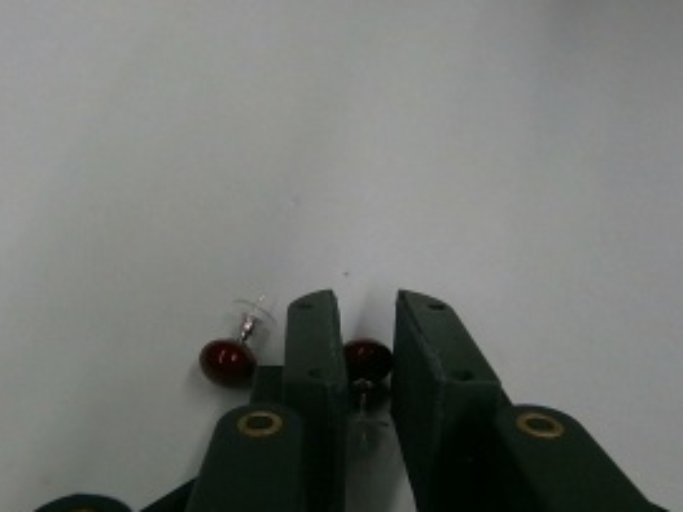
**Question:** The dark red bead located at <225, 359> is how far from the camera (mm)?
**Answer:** About 109 mm.

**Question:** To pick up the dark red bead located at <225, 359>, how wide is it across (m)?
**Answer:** About 0.011 m.

